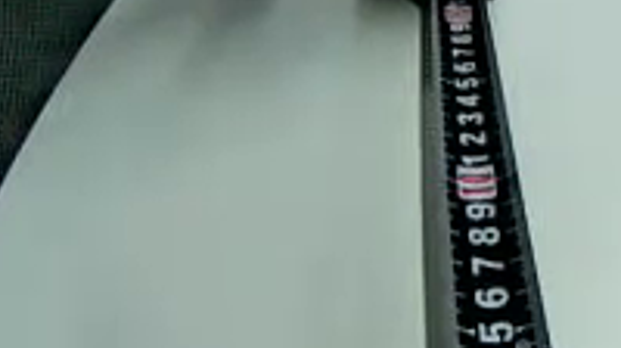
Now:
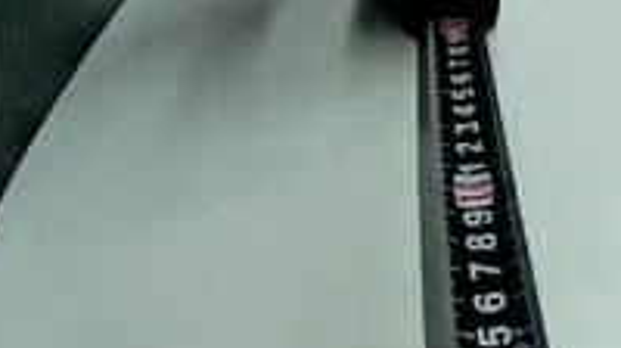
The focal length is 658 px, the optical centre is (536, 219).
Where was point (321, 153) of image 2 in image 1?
[329, 119]
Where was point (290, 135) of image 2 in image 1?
[298, 101]
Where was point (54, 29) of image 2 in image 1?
[62, 2]
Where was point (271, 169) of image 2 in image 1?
[280, 133]
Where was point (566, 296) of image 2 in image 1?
[567, 253]
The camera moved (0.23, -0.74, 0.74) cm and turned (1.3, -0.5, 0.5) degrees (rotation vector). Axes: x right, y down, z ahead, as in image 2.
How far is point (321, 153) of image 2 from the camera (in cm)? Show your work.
Same point in image 1: (329, 119)
Lens distortion: too large to triangulate
Estimated depth ≈ 22.3 cm
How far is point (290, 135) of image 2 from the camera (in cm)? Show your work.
Same point in image 1: (298, 101)
Lens distortion: too large to triangulate
Estimated depth ≈ 23.0 cm
